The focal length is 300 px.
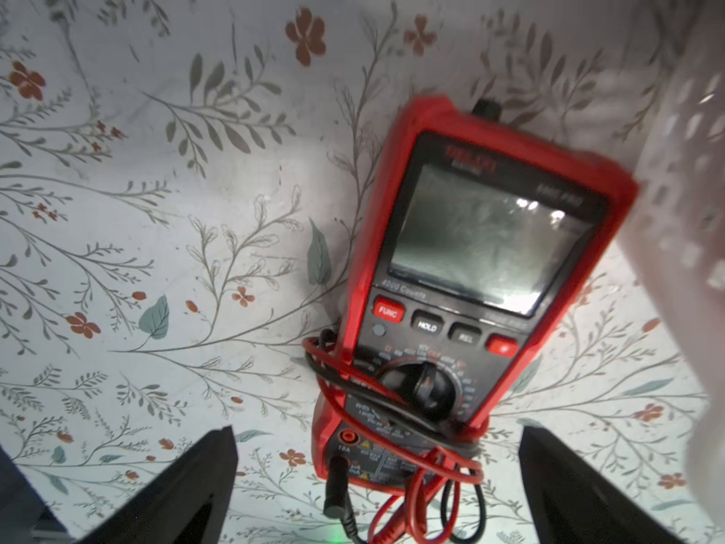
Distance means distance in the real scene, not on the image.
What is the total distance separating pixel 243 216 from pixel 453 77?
0.378 feet

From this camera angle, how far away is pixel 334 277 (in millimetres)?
169

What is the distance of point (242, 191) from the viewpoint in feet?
0.502

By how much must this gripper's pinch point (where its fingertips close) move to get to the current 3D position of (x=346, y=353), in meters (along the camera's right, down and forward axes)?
(-0.010, -0.019, 0.032)

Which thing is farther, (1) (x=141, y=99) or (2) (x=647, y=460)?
(2) (x=647, y=460)

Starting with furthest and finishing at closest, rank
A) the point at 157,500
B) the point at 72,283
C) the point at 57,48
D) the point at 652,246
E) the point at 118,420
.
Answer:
the point at 118,420 → the point at 72,283 → the point at 57,48 → the point at 652,246 → the point at 157,500

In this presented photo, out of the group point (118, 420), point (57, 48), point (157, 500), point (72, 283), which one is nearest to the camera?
point (157, 500)

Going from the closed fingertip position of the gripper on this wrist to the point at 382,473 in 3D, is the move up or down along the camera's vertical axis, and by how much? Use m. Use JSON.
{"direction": "down", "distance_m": 0.045}

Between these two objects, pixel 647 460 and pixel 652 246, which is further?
pixel 647 460

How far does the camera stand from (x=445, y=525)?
0.154m

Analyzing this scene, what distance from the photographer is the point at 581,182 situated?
0.304 feet

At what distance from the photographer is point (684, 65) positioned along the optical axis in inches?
4.17

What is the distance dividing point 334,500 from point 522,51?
0.638ft

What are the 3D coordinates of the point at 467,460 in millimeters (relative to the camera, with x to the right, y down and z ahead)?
(47, 79, 134)

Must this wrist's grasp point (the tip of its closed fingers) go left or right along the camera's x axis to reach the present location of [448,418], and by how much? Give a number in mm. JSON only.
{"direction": "right", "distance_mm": 35}

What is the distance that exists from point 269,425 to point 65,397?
0.148m

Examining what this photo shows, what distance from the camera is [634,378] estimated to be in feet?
0.584

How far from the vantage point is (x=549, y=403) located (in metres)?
0.192

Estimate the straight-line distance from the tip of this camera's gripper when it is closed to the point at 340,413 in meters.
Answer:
0.039

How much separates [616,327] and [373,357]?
0.143 m

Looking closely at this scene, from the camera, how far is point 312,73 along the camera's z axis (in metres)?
0.129

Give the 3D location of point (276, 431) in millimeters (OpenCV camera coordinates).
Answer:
(-62, 109, 225)

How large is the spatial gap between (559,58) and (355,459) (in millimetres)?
189

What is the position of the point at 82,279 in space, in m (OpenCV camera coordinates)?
(-0.163, 0.004, 0.184)

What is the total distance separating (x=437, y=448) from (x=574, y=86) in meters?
0.152

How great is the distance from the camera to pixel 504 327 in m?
0.116

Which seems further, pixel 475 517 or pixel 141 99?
pixel 475 517
